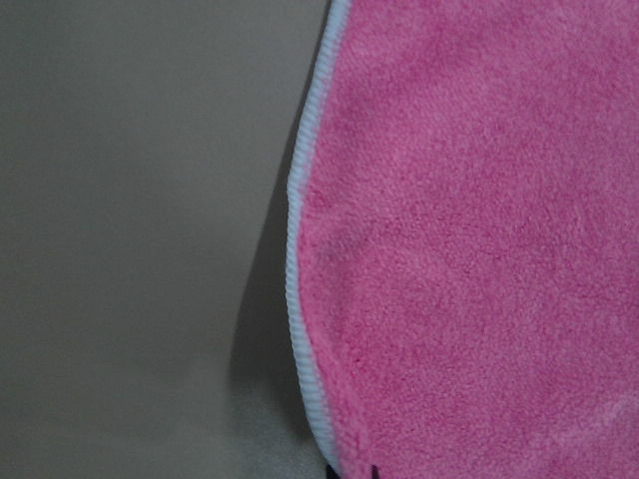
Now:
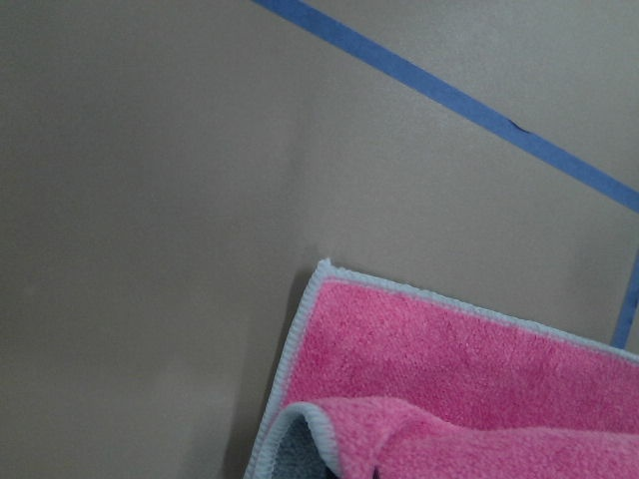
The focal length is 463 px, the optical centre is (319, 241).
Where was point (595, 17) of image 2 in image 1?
out of view
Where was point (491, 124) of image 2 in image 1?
out of view
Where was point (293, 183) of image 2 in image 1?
out of view
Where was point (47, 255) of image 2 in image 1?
out of view
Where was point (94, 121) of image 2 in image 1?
out of view
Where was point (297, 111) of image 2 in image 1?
out of view
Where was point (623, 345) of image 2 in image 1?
out of view
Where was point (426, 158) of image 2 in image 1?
out of view
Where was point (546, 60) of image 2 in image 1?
out of view
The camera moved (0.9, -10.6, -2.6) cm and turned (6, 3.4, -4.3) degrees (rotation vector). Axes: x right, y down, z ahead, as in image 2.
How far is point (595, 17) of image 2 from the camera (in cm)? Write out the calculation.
Same point in image 1: out of view, so can't triangulate
Estimated depth ≈ 23.6 cm
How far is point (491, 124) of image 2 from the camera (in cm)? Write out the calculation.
Same point in image 1: out of view, so can't triangulate
Estimated depth ≈ 21.9 cm
